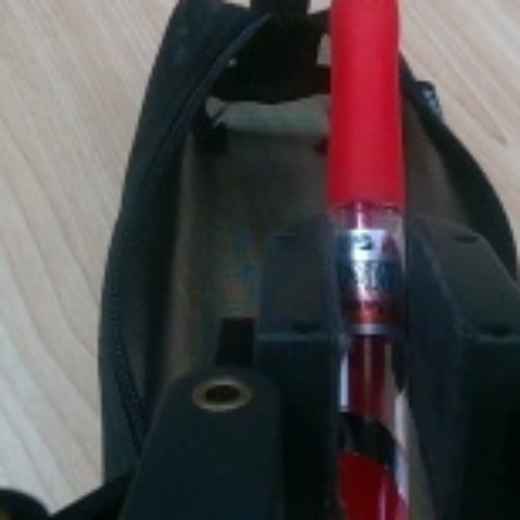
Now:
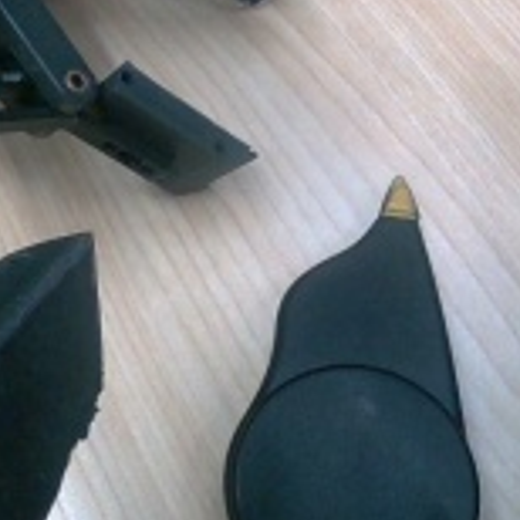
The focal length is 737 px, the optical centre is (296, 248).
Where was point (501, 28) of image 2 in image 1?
[132, 42]
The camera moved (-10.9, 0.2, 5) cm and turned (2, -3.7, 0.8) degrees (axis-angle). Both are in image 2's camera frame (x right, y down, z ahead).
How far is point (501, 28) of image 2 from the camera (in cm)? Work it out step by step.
In image 1: (132, 42)
Lens distortion: small
Corrected for the turn = (132, 42) rotated by (-2, 3.7, -0.8) degrees = (180, 74)
Shift in x = 180 - 501 = -321 px
Pixels from centre = 180 - 296 = -116 px
Depth = (focal length * move right - pixels from centre * move ahead) / shift = (737 * (-10.9) - (-116) * 5) / (-321) = (-8033.3 - (-580)) / (-321) = -7453.3 / (-321) = 23.2 cm
